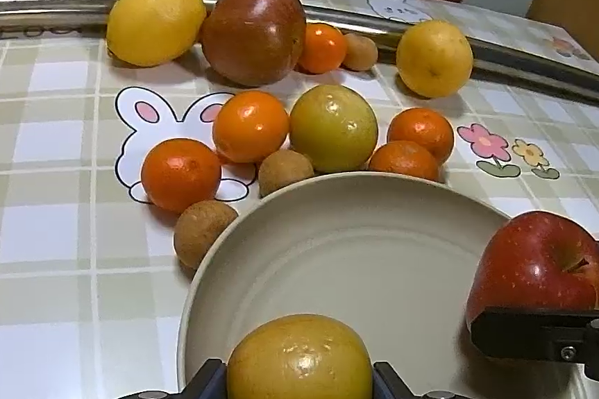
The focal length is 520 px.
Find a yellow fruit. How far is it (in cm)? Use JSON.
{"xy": [298, 376], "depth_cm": 13.1}
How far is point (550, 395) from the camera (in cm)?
20.0
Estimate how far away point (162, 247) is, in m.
0.21
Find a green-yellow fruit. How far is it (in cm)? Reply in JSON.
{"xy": [333, 125], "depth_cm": 24.5}
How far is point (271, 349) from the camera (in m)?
0.14
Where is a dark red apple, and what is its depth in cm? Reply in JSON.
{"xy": [541, 260], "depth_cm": 17.6}
